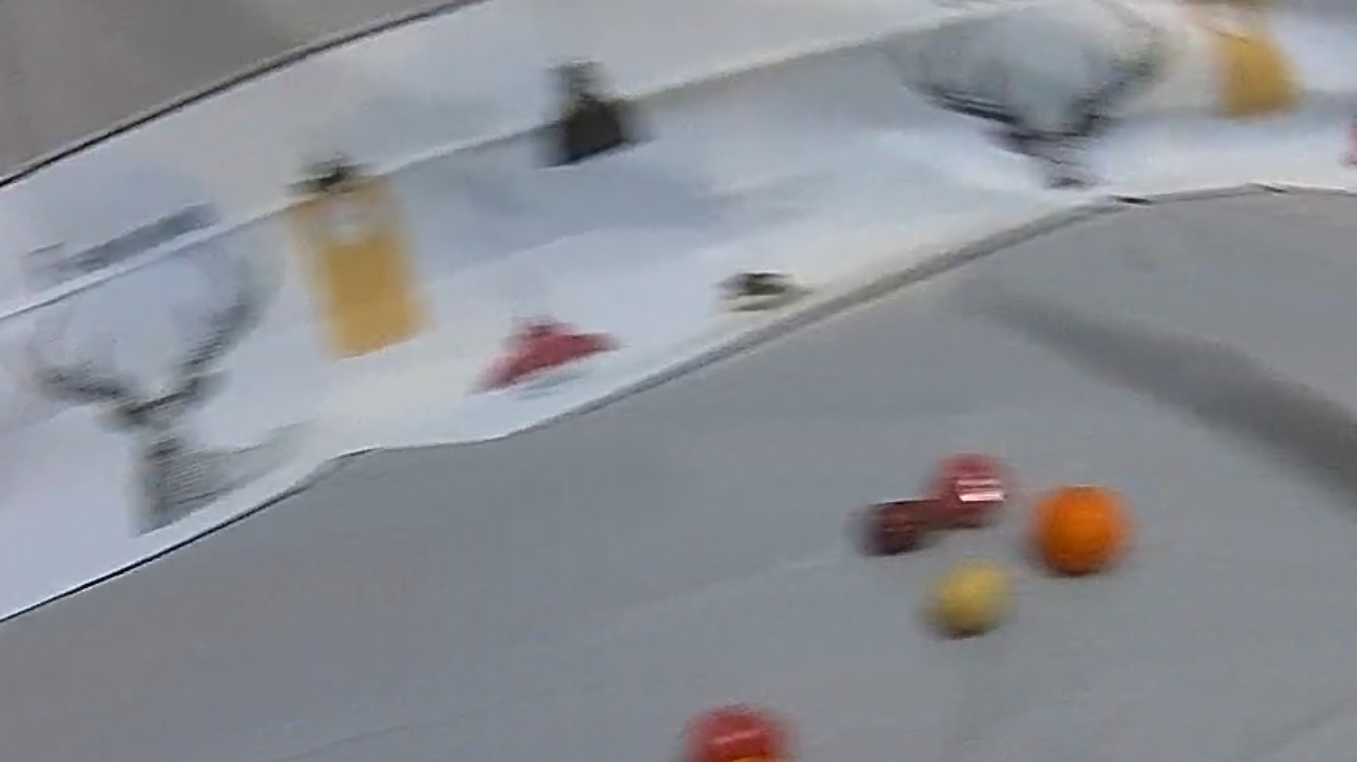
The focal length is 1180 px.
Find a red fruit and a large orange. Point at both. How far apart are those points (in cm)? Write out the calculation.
Red fruit: at (733, 731), depth ≈ 39.1 cm
Large orange: at (1080, 526), depth ≈ 45.3 cm
Difference in the image plane ≈ 14.6 cm
Depth difference = 45.3 − 39.1 = 6.2 cm
Straight-line distance = √(difference in the image plane² + depth difference²) = √(14.6² + 6.2²) = 15.9 cm
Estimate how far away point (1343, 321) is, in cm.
56.3
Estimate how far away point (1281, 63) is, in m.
0.734
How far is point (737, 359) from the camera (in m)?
0.638
